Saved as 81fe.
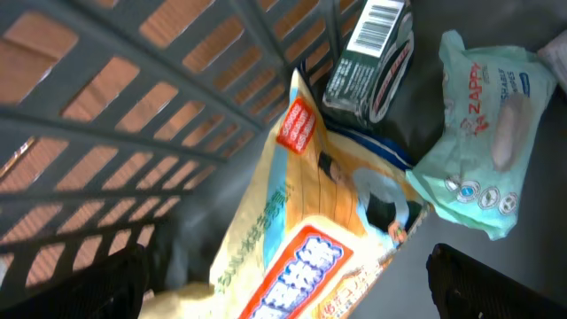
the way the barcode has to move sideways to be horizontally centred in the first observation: left.
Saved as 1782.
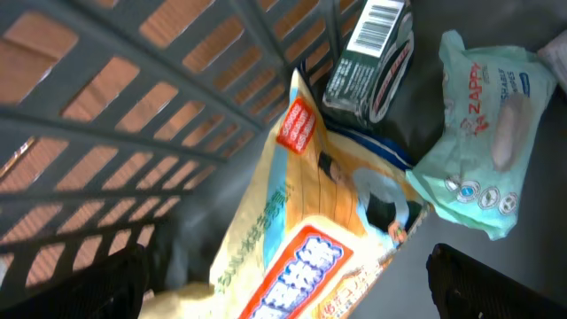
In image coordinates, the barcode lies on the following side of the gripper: right.
